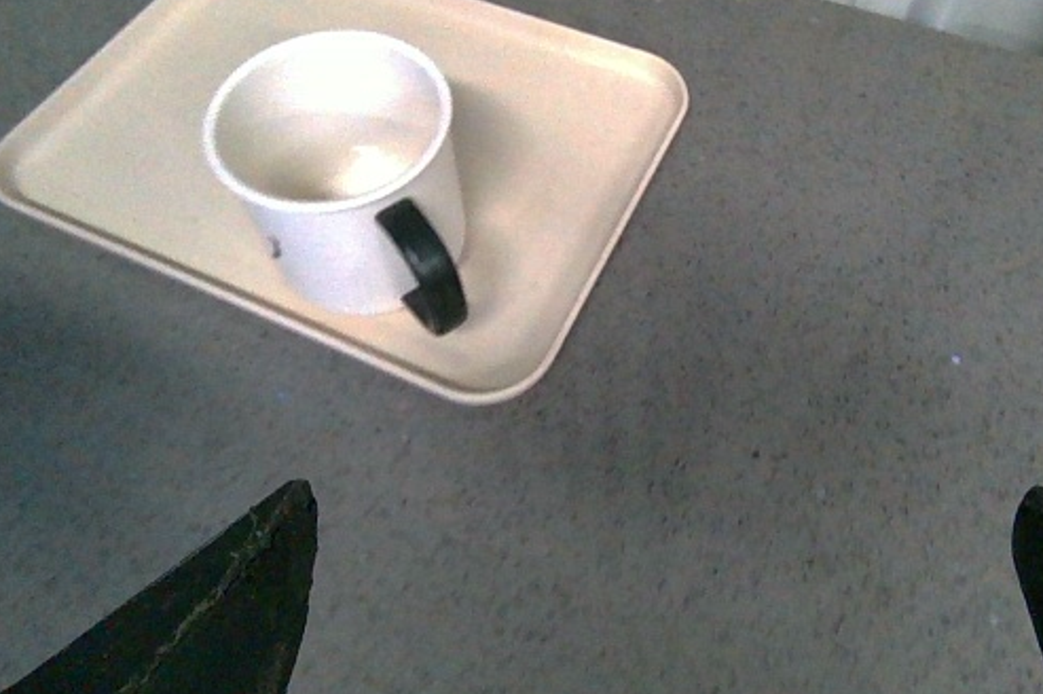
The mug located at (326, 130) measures 81 millimeters across.
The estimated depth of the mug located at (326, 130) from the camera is 372 millimeters.
